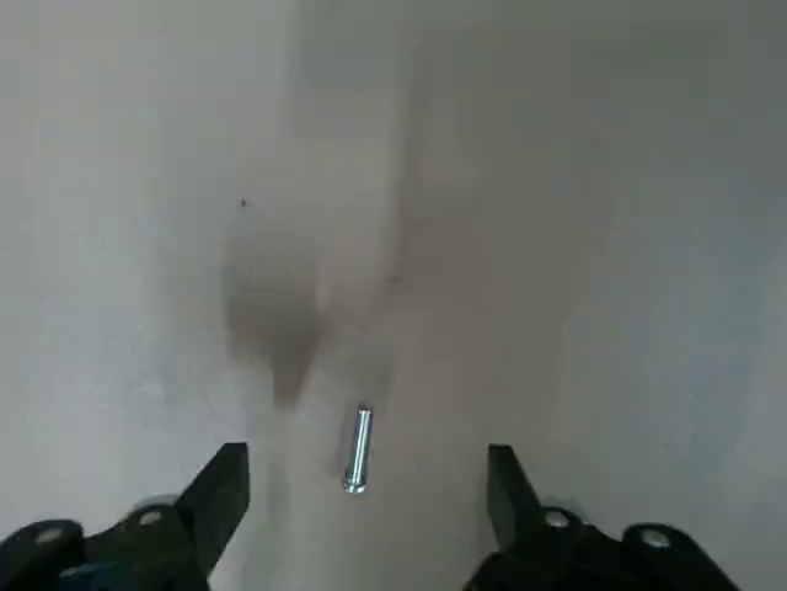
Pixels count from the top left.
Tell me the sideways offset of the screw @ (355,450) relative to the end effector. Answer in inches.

left 0.3 in

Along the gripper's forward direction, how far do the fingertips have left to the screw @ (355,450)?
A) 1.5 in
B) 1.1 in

B

